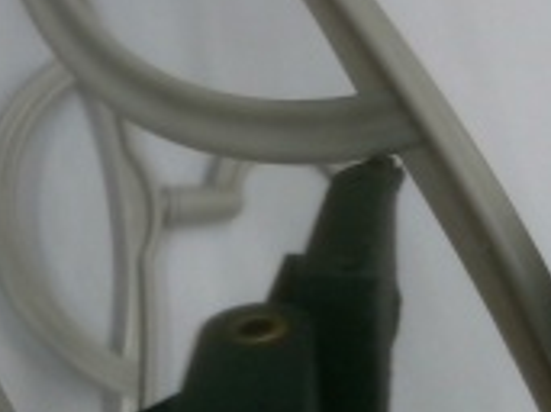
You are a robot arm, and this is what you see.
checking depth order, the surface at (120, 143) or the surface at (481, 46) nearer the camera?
the surface at (120, 143)
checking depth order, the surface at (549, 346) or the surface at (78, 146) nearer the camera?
the surface at (549, 346)
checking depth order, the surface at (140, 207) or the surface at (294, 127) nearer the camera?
the surface at (294, 127)
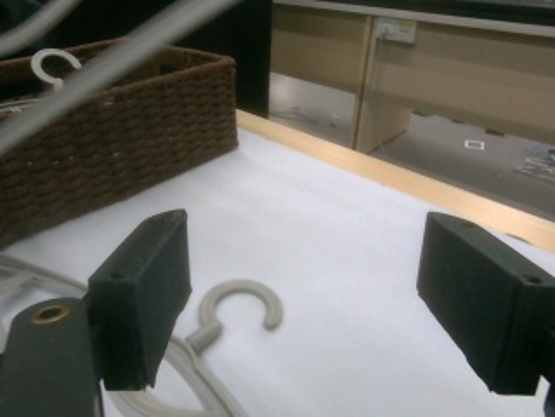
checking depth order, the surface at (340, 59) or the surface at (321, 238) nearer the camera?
the surface at (321, 238)
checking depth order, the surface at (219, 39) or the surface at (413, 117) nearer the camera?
the surface at (219, 39)
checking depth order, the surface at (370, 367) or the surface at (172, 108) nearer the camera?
the surface at (370, 367)
